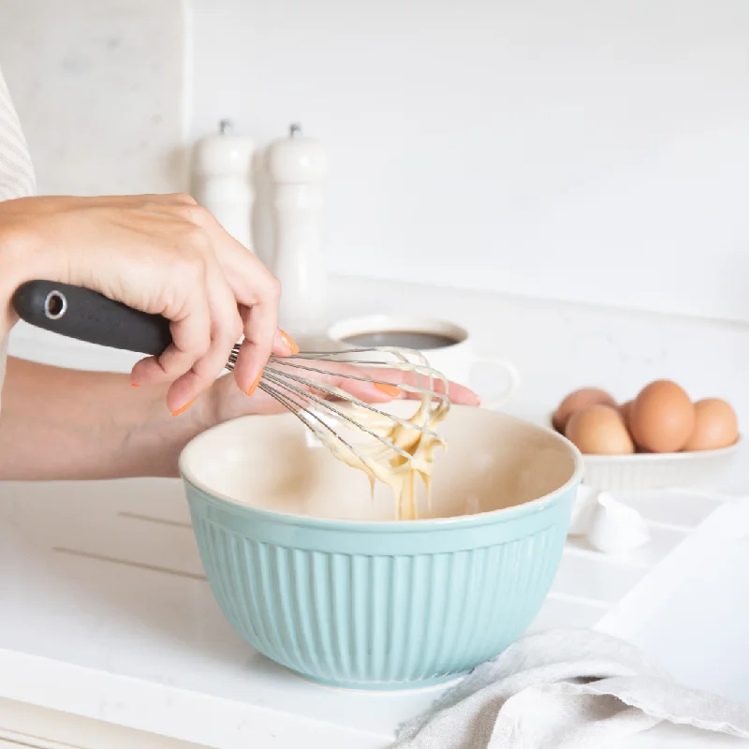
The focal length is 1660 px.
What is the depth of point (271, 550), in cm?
89.4
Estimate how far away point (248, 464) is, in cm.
103.4
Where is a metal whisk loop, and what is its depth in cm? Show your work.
Pixel: (328, 398)
Endpoints: (227, 368), (447, 403)
Size in the image = sqrt((447 - 227)**2 + (403 - 368)**2) = 223 px
Actual size ~ 13.8 cm
Depth = focal length * actual size / size in the image = 1660 * 13.8 / 223 = 102.7 cm
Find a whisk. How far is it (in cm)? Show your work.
Pixel: (275, 378)
Endpoints: (13, 296), (440, 412)
Size in the image = sqrt((440 - 13)**2 + (412 - 296)**2) = 442 px
Actual size ~ 25.4 cm
Depth = focal length * actual size / size in the image = 1660 * 25.4 / 442 = 95.4 cm
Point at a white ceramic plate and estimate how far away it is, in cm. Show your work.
Pixel: (658, 468)
Endpoints: (583, 474), (731, 464)
Size in the image = sqrt((731 - 583)**2 + (474 - 464)**2) = 148 px
Actual size ~ 10.7 cm
Depth = focal length * actual size / size in the image = 1660 * 10.7 / 148 = 120.0 cm
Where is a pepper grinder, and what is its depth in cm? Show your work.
Pixel: (300, 231)
Endpoints: (294, 124), (303, 336)
Size in the image = sqrt((303 - 294)**2 + (336 - 124)**2) = 212 px
Actual size ~ 18.3 cm
Depth = focal length * actual size / size in the image = 1660 * 18.3 / 212 = 143.3 cm
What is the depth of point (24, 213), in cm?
86.7
